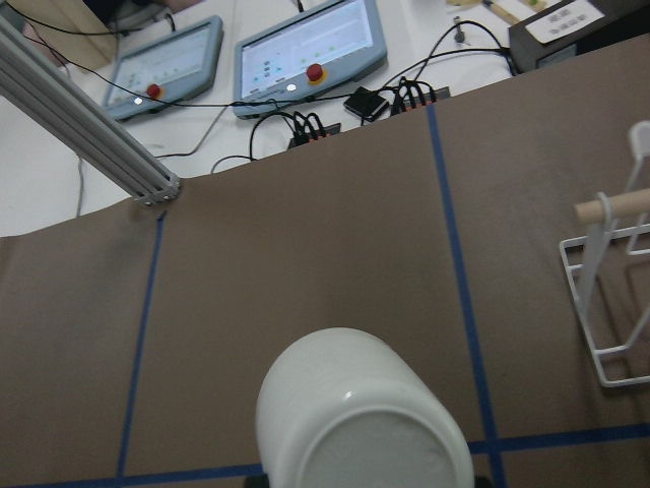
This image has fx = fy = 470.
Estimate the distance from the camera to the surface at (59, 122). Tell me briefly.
Somewhere near 55 cm.
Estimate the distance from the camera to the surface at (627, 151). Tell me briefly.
Somewhere near 46 cm.
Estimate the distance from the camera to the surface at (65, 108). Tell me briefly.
Somewhere near 53 cm.
